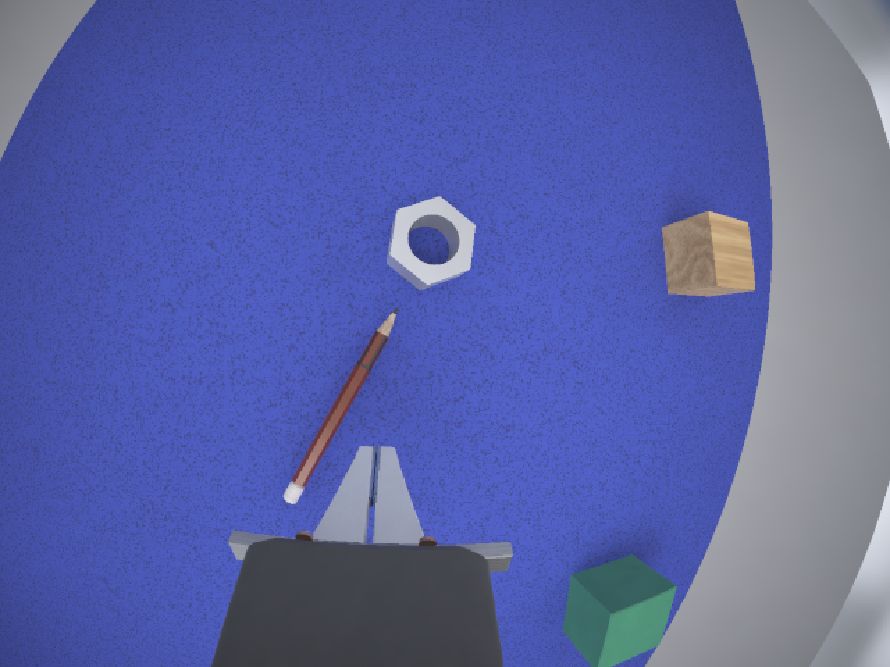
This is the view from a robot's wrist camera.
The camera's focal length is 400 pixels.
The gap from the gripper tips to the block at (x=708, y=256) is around 212 millimetres.
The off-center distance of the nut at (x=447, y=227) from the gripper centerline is 31 millimetres right.
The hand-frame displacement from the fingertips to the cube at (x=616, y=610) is 128 millimetres right, 104 millimetres down and 34 millimetres back.
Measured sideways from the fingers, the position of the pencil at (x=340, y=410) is 21 millimetres left.
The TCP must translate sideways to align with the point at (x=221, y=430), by 84 millimetres left.
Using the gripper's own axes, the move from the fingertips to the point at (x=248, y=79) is 83 millimetres left, 160 millimetres up and 121 millimetres forward.
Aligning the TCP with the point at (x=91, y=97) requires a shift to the left.
